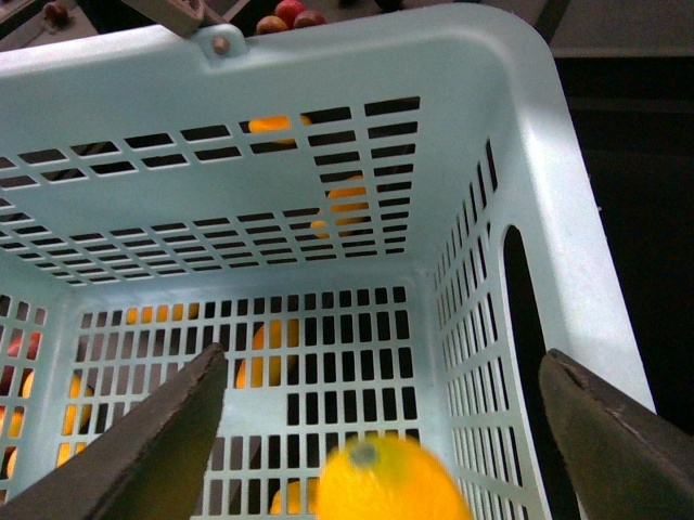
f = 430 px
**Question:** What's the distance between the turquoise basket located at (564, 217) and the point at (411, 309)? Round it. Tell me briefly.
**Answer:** Roughly 20 cm.

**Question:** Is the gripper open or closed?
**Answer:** The gripper is open.

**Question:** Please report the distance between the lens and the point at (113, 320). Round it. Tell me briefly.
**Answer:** 36 cm.

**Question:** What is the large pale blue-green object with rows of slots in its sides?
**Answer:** A plastic basket

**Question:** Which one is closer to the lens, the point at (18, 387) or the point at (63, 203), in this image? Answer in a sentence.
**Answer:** It looks like the point at (63, 203) is nearer.

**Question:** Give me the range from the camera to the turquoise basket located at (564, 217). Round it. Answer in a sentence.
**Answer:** The turquoise basket located at (564, 217) sits about 14 cm away.

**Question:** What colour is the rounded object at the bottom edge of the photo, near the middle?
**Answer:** Yellow-orange

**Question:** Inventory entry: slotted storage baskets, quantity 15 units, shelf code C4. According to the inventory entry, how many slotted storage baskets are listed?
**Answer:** The entry lists 15 units.

